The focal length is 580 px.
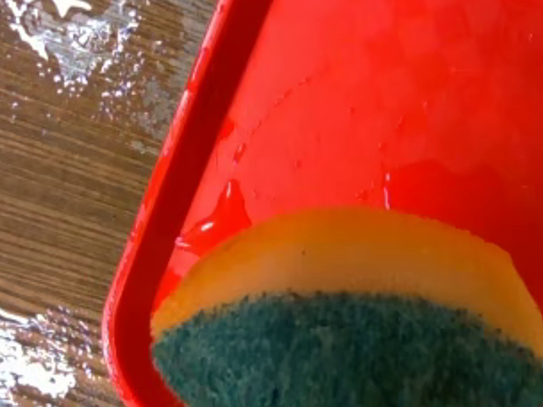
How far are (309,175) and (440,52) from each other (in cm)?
6.2

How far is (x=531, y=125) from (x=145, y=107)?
0.447 ft

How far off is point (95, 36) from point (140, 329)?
10.1 cm

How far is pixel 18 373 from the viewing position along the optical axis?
0.735ft

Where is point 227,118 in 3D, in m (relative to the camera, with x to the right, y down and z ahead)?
(-0.014, -0.029, 0.206)

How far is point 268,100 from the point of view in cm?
20.5

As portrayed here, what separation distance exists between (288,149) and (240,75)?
0.096ft

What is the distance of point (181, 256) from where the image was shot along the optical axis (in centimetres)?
21.4

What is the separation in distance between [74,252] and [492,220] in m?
0.153

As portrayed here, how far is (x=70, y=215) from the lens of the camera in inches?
8.42

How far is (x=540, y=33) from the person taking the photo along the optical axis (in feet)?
0.651

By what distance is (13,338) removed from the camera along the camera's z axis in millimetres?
222

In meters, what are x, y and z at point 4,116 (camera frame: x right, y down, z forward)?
(-0.088, -0.028, 0.209)

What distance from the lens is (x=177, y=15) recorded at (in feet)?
0.664

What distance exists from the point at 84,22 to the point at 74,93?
0.077 ft

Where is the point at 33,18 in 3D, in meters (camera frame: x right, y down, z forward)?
(-0.076, -0.059, 0.204)

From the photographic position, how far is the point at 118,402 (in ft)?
0.740

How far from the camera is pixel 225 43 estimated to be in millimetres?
196
